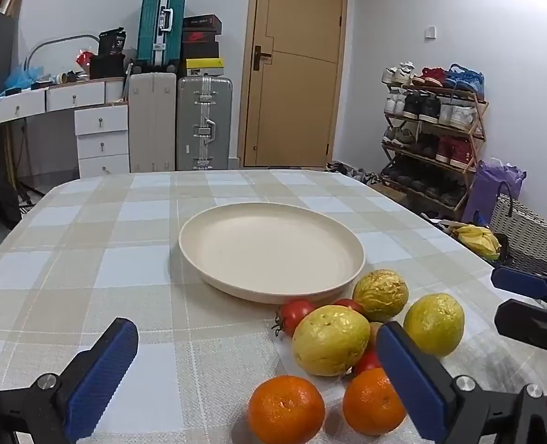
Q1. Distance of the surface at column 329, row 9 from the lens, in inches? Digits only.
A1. 102.8

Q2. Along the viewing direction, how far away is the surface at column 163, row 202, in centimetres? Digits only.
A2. 46.3

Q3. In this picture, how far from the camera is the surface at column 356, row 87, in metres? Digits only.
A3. 2.980

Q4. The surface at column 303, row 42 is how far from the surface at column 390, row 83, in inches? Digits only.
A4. 54.4

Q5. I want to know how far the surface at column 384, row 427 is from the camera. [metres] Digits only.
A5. 0.127

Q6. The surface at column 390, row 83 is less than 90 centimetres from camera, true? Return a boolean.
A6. false

